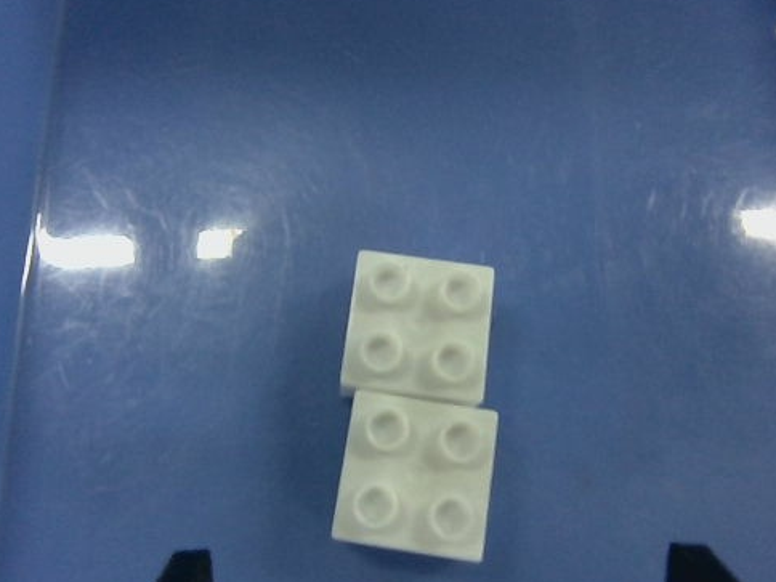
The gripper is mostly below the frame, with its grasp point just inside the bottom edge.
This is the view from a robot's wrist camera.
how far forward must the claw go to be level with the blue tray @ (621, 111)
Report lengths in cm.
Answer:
Roughly 5.7 centimeters.
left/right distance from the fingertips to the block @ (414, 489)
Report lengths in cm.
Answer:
Should be 0.5 centimeters to the left.
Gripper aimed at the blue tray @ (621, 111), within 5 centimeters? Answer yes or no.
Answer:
no
